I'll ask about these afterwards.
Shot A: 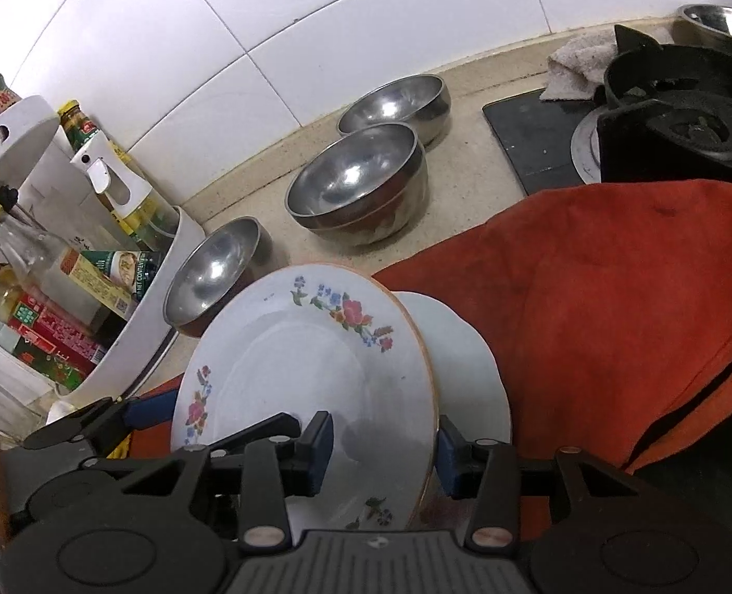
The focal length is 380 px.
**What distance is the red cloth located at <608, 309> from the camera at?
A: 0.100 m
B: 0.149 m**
B

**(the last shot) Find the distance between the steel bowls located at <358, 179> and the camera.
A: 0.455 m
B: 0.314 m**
B

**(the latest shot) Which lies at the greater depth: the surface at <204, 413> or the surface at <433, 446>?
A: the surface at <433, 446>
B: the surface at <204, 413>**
B

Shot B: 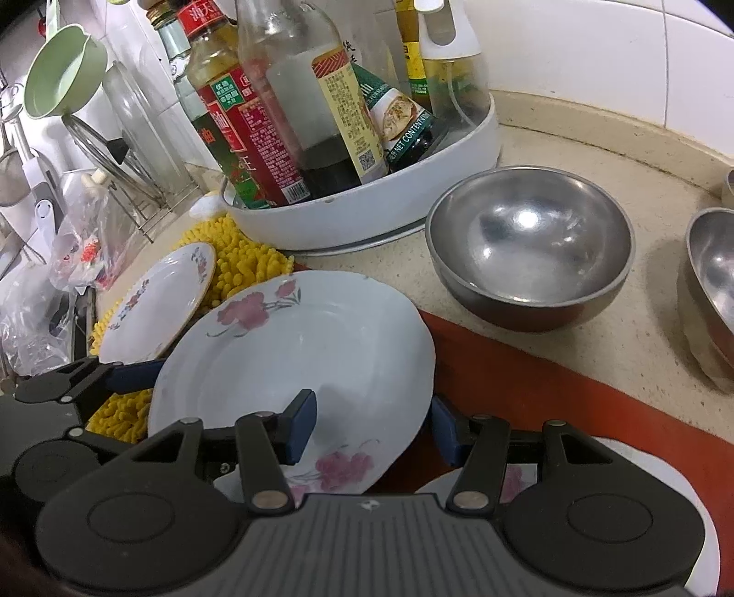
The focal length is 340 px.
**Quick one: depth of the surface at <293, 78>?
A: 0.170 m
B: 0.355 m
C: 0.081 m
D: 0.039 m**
A

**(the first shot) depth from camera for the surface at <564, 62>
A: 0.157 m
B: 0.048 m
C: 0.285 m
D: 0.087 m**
C

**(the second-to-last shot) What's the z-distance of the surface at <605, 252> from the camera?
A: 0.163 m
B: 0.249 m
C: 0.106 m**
A

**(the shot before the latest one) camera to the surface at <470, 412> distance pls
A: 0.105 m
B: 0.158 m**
B

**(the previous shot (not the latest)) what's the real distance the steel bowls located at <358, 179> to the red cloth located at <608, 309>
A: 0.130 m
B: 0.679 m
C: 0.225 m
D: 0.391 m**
C

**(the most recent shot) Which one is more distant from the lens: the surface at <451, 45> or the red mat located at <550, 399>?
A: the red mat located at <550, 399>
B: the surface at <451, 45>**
B

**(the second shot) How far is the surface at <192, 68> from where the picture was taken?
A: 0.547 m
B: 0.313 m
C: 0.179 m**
C

